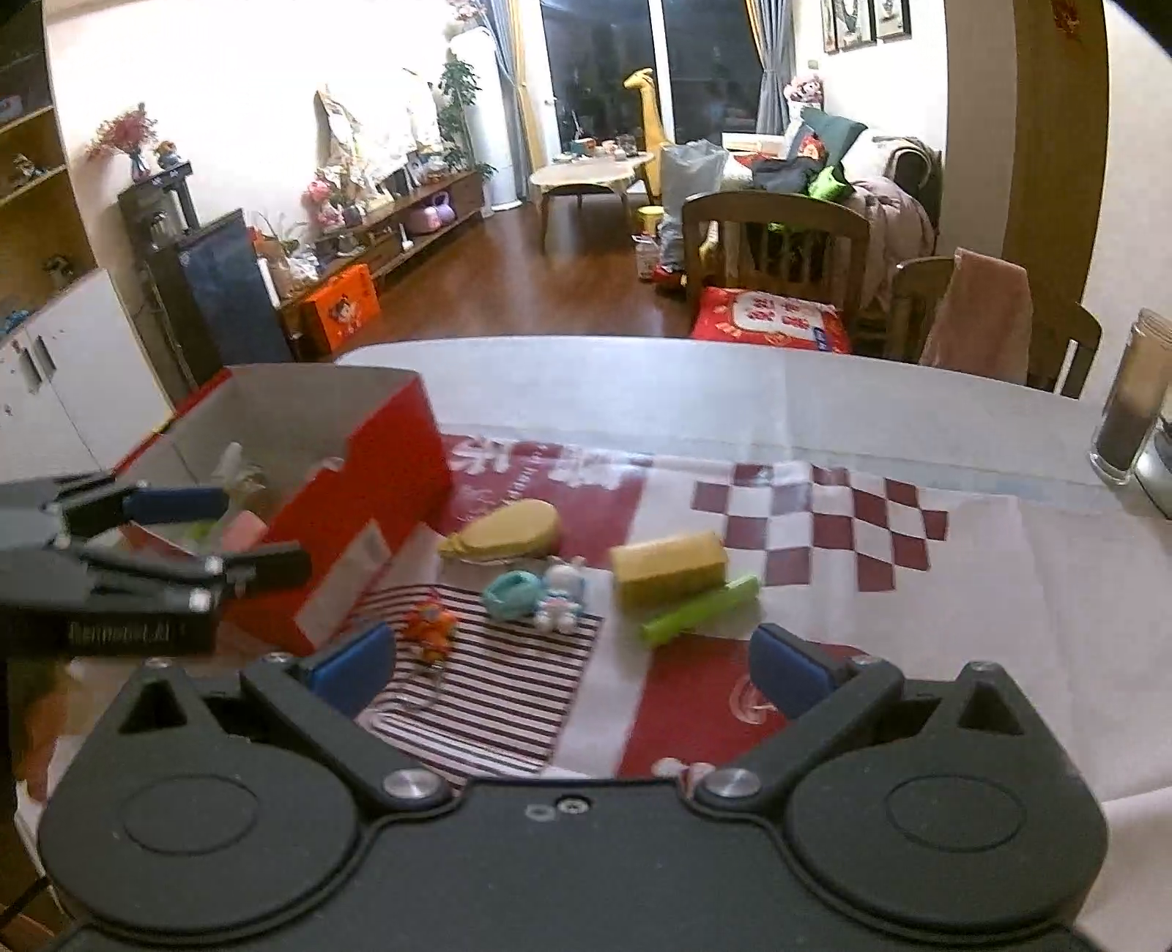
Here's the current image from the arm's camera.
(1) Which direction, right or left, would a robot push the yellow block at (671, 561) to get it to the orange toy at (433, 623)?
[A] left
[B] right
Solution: [A] left
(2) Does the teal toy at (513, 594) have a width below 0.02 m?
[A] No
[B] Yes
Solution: [A] No
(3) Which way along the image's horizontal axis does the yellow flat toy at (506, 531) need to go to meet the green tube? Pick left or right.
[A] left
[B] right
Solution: [B] right
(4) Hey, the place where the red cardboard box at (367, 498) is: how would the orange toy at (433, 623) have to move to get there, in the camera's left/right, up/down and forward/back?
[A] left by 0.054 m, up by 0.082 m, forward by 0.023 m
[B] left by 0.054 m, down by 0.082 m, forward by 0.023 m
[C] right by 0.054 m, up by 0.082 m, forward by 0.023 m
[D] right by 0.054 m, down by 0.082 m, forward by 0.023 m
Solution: [A] left by 0.054 m, up by 0.082 m, forward by 0.023 m
